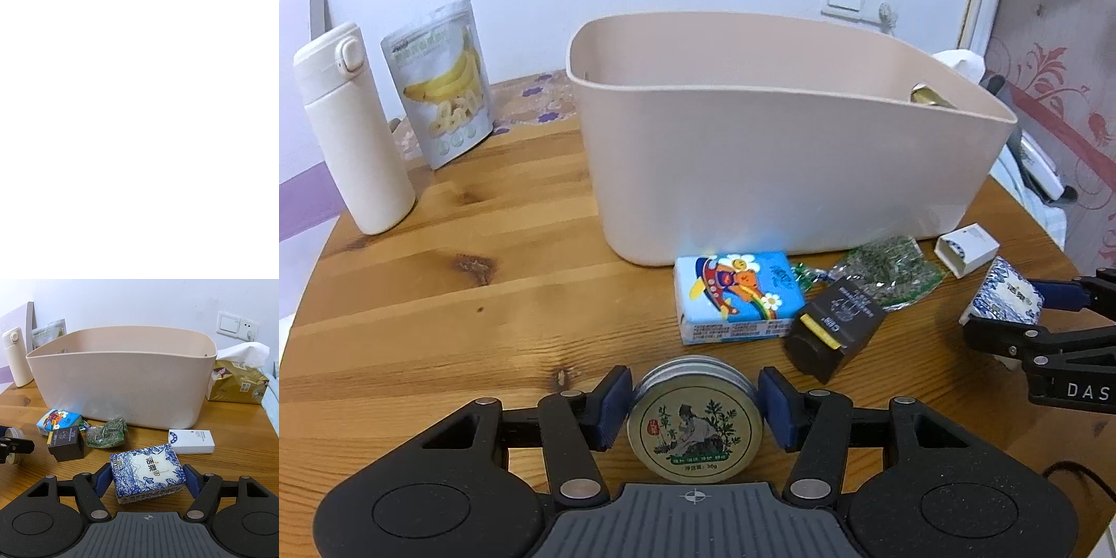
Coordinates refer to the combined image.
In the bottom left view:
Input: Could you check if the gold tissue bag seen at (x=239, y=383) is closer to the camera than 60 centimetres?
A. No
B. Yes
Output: B
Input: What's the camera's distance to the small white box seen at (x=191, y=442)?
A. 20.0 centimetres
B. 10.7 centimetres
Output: A
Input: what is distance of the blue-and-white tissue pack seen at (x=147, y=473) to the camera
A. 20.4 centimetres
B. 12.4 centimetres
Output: B
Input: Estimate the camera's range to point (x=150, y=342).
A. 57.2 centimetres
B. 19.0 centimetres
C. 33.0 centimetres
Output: C
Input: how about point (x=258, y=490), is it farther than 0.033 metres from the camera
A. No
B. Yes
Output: B
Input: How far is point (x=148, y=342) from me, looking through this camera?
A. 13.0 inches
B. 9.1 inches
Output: A
